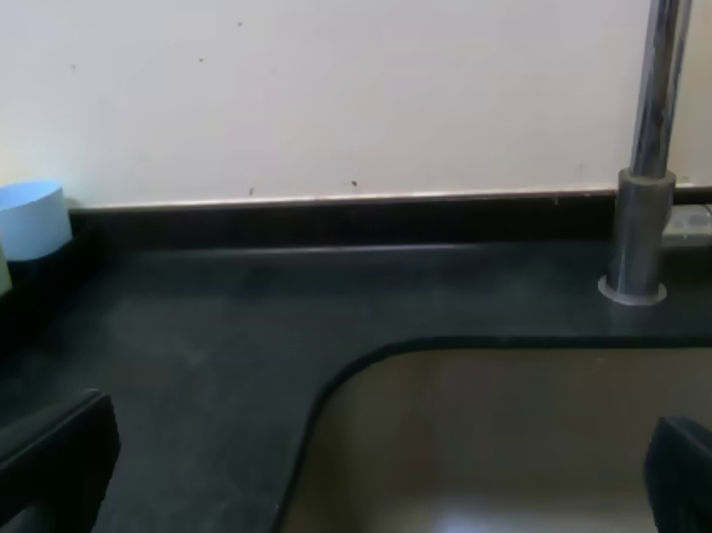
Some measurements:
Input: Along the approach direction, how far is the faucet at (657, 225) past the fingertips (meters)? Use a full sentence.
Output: The along-axis distance from the fingertips to the faucet at (657, 225) works out to 0.27 meters.
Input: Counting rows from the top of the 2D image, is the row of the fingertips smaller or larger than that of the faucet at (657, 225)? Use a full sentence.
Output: The row number is larger for the fingertips.
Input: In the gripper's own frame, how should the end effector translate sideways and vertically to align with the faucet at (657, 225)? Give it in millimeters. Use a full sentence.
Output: It's 186 millimeters right and 96 millimeters down in the gripper's frame.
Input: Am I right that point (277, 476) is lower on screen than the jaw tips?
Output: Yes.
